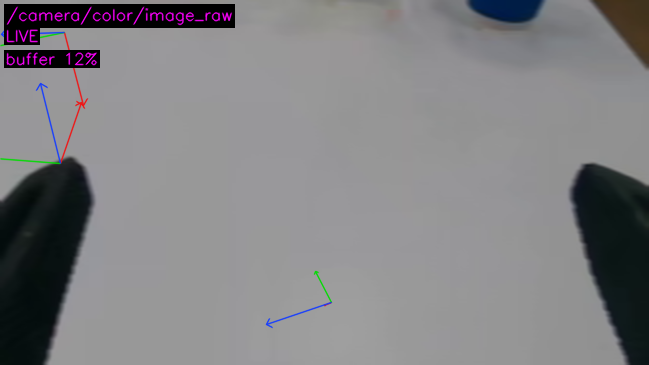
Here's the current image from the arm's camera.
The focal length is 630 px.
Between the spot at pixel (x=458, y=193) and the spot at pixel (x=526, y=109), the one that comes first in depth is the spot at pixel (x=458, y=193).
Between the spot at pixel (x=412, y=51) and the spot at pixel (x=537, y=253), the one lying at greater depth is the spot at pixel (x=412, y=51).
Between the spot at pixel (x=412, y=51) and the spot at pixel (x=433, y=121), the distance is 9 cm.
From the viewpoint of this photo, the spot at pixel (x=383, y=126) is 40 cm away.
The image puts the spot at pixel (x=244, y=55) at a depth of 45 cm.
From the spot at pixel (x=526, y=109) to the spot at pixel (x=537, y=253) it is 14 cm.
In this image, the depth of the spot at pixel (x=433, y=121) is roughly 41 cm.
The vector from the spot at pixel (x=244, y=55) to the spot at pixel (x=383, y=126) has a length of 12 cm.
